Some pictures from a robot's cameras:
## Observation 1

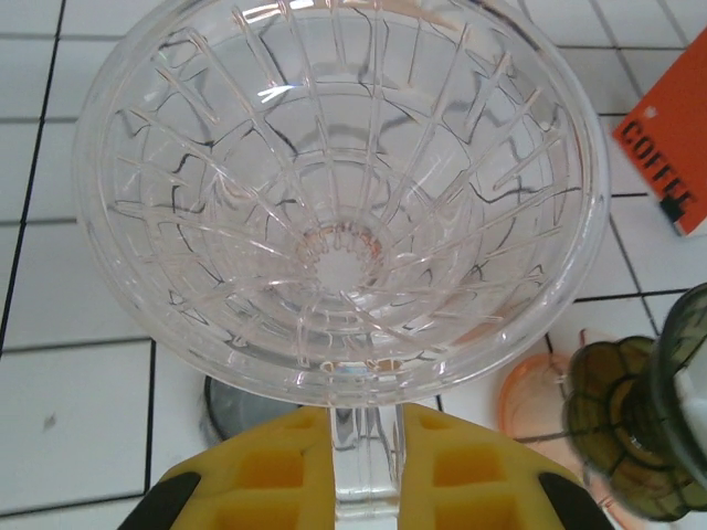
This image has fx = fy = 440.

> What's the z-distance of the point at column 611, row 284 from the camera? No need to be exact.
I'd estimate 0.38 metres.
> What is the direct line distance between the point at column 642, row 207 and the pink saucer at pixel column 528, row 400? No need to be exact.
Roughly 0.23 metres in a straight line.
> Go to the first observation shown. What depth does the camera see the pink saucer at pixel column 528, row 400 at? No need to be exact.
It's about 0.32 metres away.
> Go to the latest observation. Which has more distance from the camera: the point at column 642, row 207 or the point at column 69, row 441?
I'd go with the point at column 642, row 207.
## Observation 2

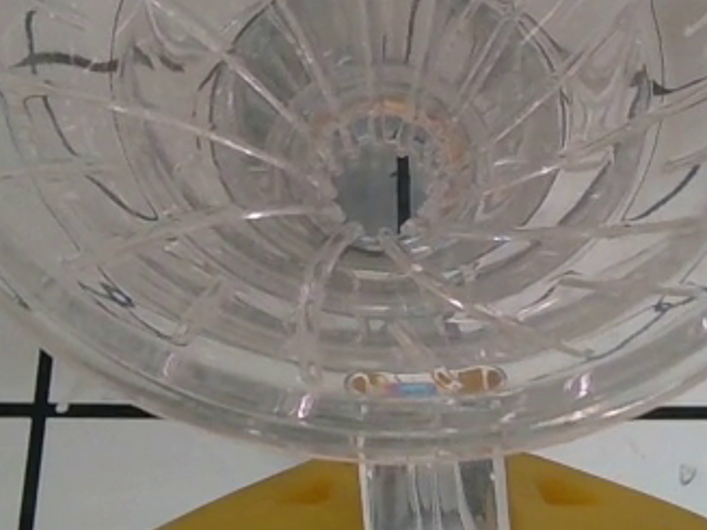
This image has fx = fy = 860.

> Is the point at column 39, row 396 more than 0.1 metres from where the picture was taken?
Yes
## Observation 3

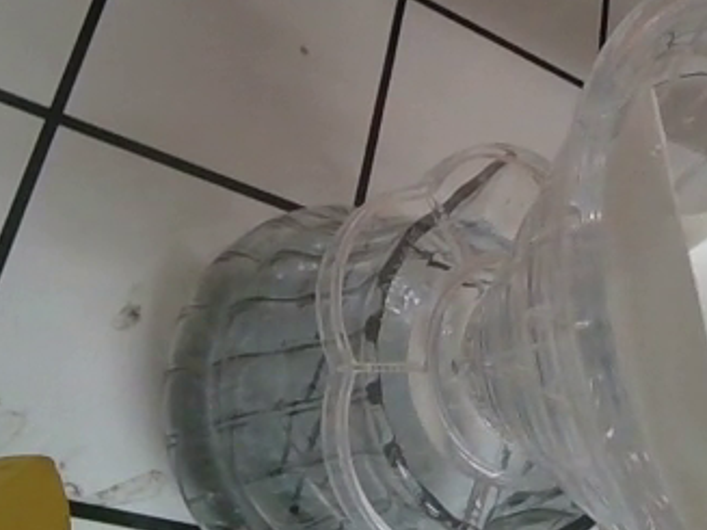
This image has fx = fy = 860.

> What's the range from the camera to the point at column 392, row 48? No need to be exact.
It's roughly 0.31 metres from the lens.
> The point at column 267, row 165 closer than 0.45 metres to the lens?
Yes
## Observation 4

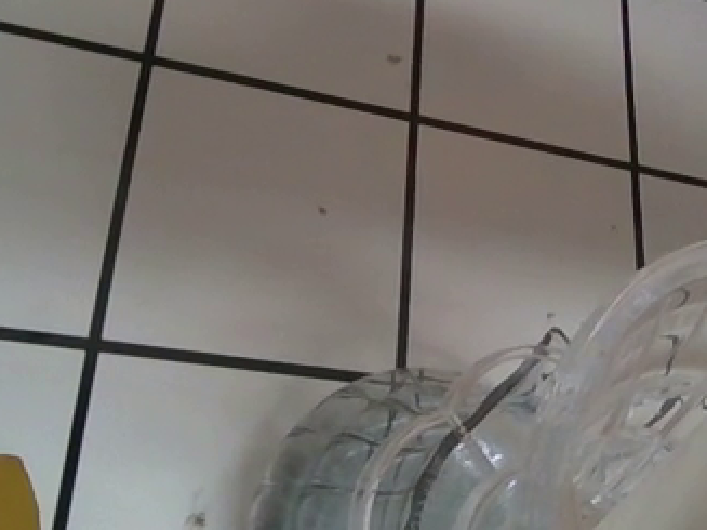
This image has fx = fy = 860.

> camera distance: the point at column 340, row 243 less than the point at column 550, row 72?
Yes
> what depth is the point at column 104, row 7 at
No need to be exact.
I'd estimate 0.30 metres.
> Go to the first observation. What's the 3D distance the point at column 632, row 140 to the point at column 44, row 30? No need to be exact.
About 0.58 metres.
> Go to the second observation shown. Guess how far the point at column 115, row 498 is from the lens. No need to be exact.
0.24 metres or so.
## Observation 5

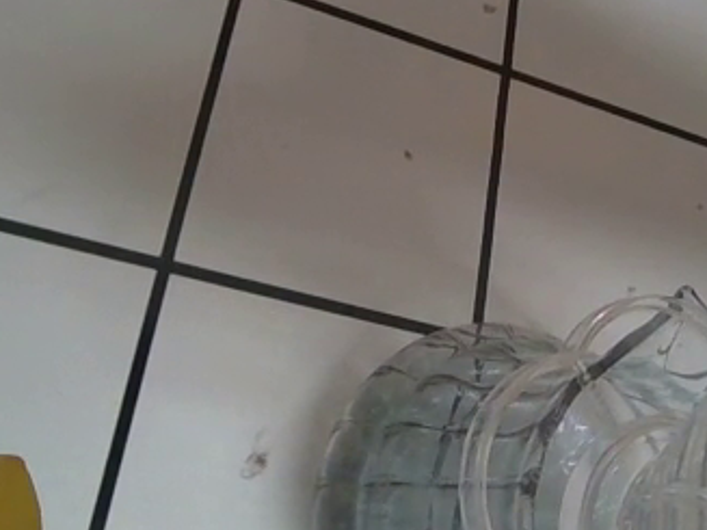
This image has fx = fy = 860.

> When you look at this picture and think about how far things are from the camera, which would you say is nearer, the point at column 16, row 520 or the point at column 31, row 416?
The point at column 16, row 520, it seems.
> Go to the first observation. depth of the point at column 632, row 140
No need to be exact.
It's 0.42 metres away.
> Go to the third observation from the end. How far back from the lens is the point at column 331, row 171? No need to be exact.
Around 0.29 metres.
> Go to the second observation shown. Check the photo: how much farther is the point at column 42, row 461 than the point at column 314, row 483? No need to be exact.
Just about 0.15 metres.
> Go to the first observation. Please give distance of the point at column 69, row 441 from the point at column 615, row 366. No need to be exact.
The distance is about 0.34 metres.
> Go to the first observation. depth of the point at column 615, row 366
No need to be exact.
Its depth is about 0.25 metres.
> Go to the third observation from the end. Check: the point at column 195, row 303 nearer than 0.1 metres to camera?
No
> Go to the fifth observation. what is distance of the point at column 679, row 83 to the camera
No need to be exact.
Its depth is about 0.33 metres.
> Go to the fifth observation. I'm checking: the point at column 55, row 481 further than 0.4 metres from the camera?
No
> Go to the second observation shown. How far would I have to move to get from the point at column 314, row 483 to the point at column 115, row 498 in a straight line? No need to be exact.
About 0.17 metres apart.
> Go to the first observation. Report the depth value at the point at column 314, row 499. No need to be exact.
Estimated at 0.06 metres.
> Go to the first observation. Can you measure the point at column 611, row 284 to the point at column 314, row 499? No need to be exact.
My estimate is 0.39 metres.
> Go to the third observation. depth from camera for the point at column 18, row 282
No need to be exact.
Approximately 0.23 metres.
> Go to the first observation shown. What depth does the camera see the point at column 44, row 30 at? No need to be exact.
About 0.41 metres from the camera.
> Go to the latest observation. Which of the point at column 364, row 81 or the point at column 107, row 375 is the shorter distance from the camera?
Going with the point at column 107, row 375.
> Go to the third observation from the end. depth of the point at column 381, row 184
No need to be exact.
Around 0.30 metres.
